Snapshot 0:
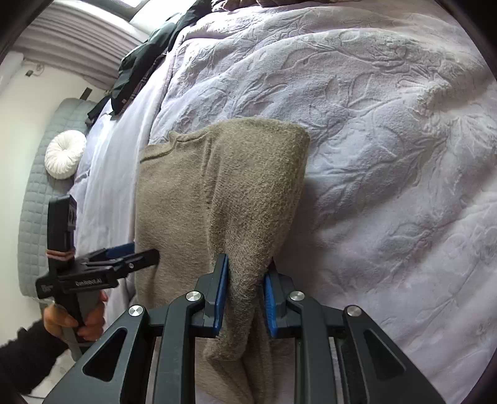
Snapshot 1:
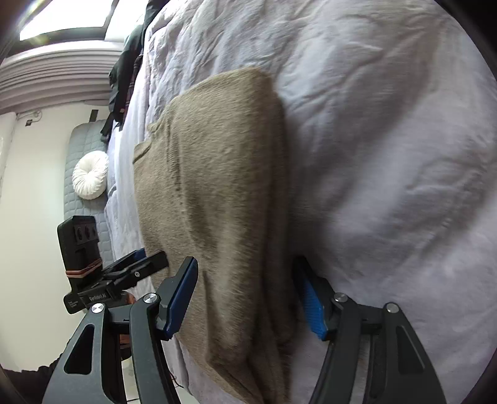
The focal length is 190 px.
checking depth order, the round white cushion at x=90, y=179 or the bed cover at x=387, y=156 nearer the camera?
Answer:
The bed cover
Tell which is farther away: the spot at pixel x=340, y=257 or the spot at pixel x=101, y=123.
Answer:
The spot at pixel x=101, y=123
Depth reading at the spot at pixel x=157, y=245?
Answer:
7.2 inches
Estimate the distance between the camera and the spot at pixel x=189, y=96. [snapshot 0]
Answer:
10.3 inches
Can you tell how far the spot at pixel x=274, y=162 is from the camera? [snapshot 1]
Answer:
3.2 inches
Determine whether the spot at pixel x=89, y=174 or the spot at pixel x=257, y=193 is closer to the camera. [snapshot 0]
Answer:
The spot at pixel x=257, y=193
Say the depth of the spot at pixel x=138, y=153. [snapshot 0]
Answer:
13.2 inches
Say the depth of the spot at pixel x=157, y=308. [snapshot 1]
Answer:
2.8 inches
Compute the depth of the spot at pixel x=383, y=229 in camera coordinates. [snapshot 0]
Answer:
4.2 inches
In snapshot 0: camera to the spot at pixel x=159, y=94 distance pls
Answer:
14.1 inches
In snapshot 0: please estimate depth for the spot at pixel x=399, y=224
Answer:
3.9 inches
